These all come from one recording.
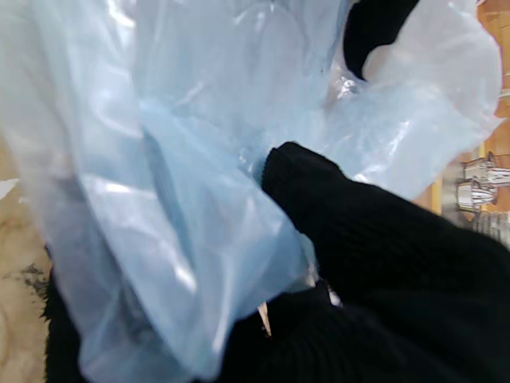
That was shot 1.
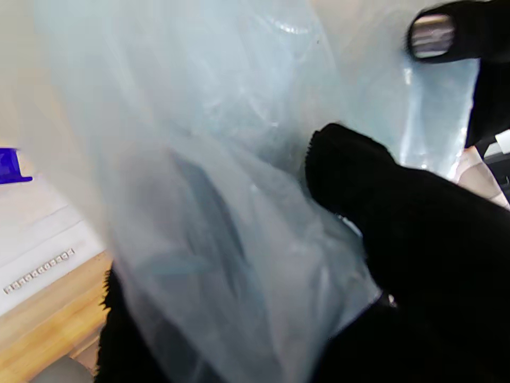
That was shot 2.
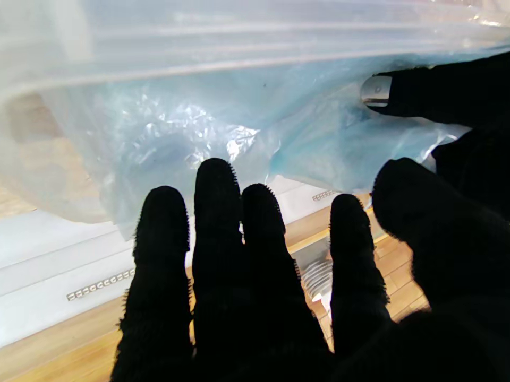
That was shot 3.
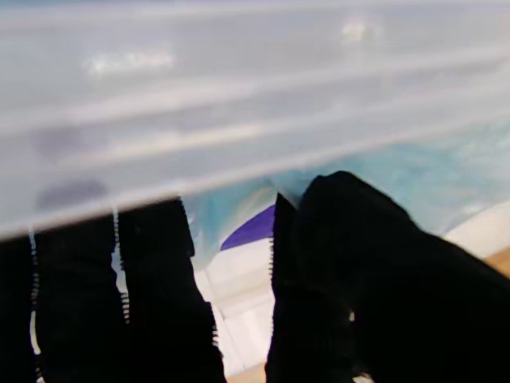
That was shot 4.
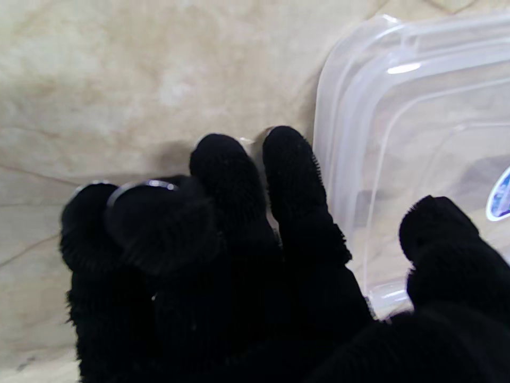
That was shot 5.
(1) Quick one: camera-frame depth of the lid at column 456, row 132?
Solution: ~12.4cm.
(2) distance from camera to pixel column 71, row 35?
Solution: ~7.9cm.
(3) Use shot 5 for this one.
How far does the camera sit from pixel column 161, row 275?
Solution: ~7.4cm.
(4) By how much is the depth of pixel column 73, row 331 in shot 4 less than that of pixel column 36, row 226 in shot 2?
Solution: 30.4cm.
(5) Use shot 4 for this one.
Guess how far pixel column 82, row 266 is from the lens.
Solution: ~9.1cm.
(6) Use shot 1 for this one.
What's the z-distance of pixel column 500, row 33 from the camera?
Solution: ~49.1cm.
